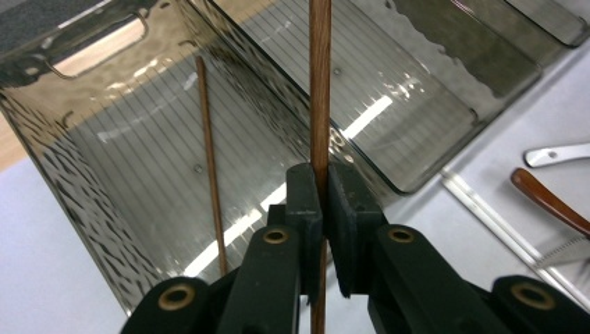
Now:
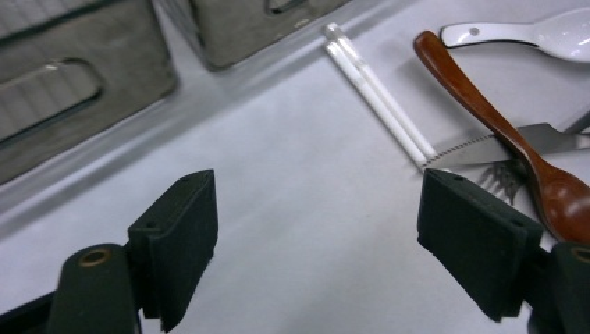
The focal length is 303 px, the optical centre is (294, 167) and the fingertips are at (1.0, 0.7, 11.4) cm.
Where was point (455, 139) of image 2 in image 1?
[553, 240]
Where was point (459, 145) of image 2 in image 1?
[559, 248]
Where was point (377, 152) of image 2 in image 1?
[494, 256]
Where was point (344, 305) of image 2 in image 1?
out of view
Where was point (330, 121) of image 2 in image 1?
[456, 238]
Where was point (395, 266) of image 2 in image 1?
out of view
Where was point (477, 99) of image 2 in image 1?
[568, 212]
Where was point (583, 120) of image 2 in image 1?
out of view
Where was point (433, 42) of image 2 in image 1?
[528, 179]
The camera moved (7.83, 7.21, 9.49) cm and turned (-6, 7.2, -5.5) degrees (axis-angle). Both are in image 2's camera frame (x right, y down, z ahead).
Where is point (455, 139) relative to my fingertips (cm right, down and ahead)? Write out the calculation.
Match in image 1: (553, 240)
Lens distortion: small
Corrected for the turn = (553, 240) rotated by (6, -7.2, 5.5) degrees = (483, 222)
Parallax in y = 222 - 139 = 83 px
Pixels from centre = 222 - 167 = 55 px
Depth = (focal length * move down - pixels from centre * move ahead) / parallax = (303 * 7.21 - 55 * 9.49) / 83 = (2184.63 - 521.95) / 83 = 1662.68 / 83 = 20.0 cm
Right of the camera = (x - centre x) * depth / focal length = (455 - 294) * 20.0 / 303 = 10.6 cm
Down from the camera = (y - centre y) * depth / focal length = (139 - 167) * 20.0 / 303 = -1.8 cm
From the fingertips = (right, down, depth) - fingertips = (10.6, -1.8, 20.0) - (1.0, 0.7, 11.4) = (9.6, -2.5, 8.6) cm
Between the fingers? no
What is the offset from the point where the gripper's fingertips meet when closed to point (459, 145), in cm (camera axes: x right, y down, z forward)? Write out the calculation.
Match in image 1: (559, 248)
Lens distortion: small
Corrected for the turn = (559, 248) rotated by (6, -7.2, 5.5) degrees = (487, 229)
Parallax in y = 229 - 145 = 84 px
Pixels from centre = 229 - 167 = 62 px
Depth = (focal length * move down - pixels from centre * move ahead) / parallax = (303 * 7.21 - 62 * 9.49) / 84 = (2184.63 - 588.38) / 84 = 1596.25 / 84 = 19.0 cm
Right of the camera = (x - centre x) * depth / focal length = (459 - 294) * 19.0 / 303 = 10.3 cm
Down from the camera = (y - centre y) * depth / focal length = (145 - 167) * 19.0 / 303 = -1.4 cm
From the fingertips = (right, down, depth) - fingertips = (10.3, -1.4, 19.0) - (1.0, 0.7, 11.4) = (9.3, -2.1, 7.6) cm
Between the fingers? no
